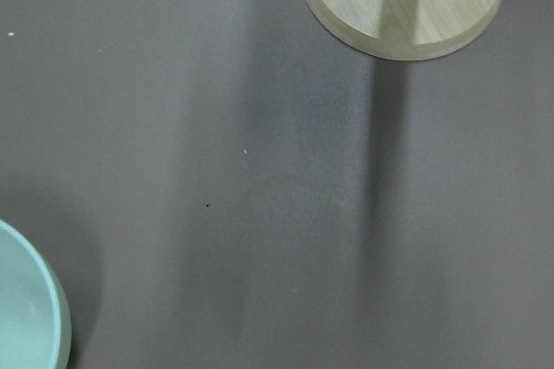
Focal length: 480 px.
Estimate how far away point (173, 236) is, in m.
0.303
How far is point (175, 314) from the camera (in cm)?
29.3
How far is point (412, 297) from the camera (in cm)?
30.1
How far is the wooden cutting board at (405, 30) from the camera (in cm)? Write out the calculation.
Physical size: about 11.0 cm
Edges: (328, 30), (483, 30)
Apparent size = 483 - 328 = 155 px
Distance = focal length * physical size / apparent size = 480 * 11.0 / 155 = 34.1 cm
